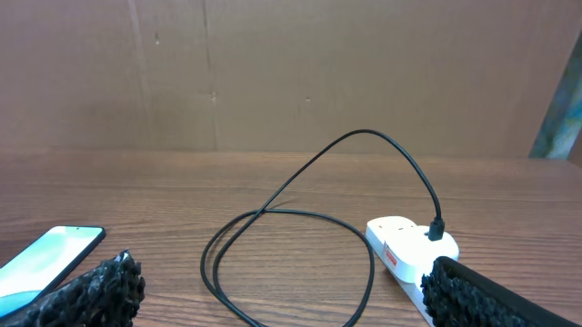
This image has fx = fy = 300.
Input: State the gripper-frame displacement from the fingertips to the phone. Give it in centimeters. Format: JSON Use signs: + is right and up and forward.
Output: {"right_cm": -27.8, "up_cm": -17.1, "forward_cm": 16.7}
